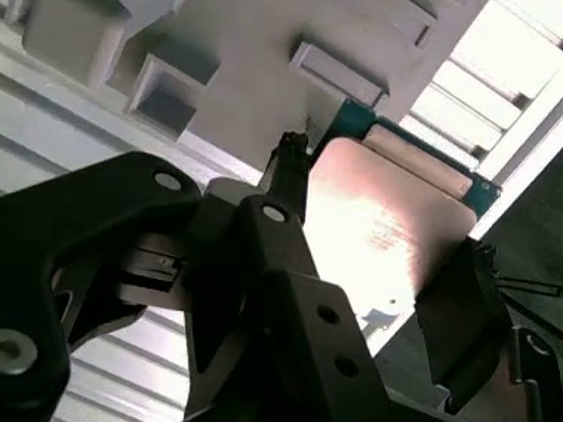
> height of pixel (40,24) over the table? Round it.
6 inches
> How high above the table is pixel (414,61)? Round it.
0 inches
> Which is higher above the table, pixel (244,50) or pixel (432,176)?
pixel (432,176)
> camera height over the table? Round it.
14 inches
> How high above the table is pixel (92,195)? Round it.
10 inches
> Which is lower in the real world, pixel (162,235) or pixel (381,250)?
pixel (381,250)
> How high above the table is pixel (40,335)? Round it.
12 inches
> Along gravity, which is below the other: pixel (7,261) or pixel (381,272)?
pixel (381,272)
